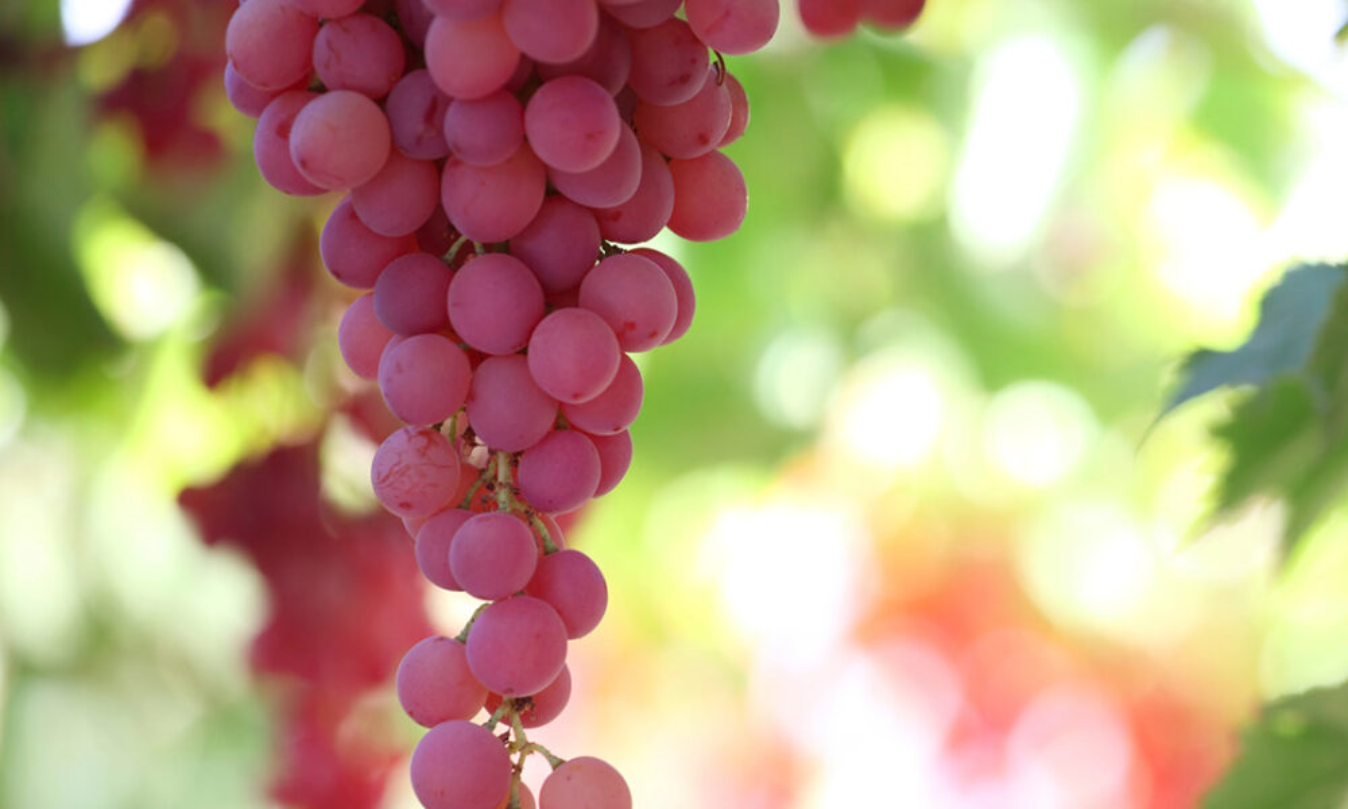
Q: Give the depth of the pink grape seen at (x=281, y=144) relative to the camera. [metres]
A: 0.330
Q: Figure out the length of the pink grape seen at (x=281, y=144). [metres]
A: 0.019
